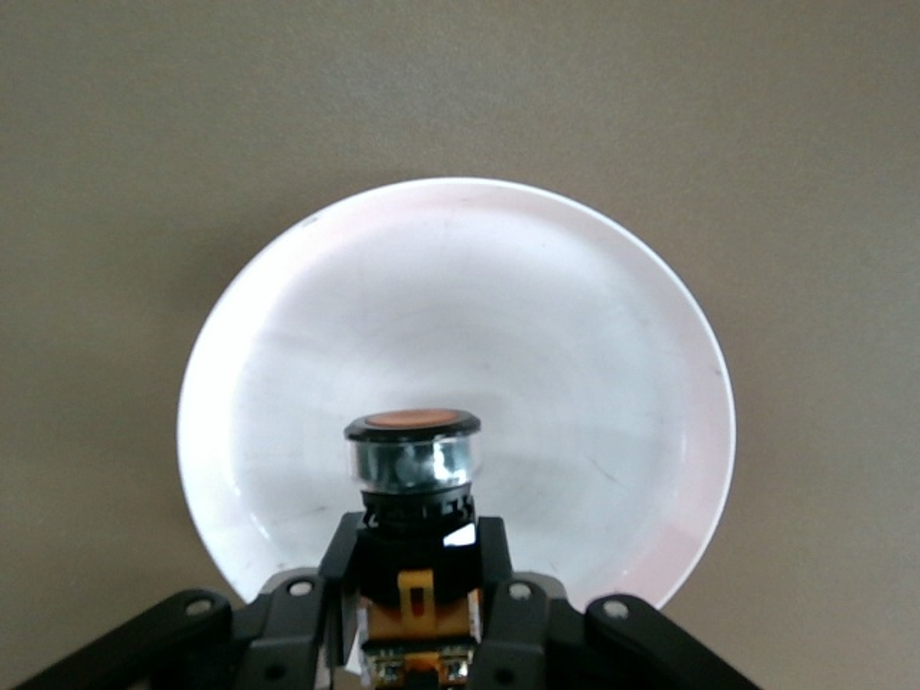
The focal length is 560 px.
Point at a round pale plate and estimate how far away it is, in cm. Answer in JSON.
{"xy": [490, 298], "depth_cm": 18.6}
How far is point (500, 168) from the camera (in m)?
0.182
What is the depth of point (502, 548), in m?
0.139
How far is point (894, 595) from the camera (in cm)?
22.5
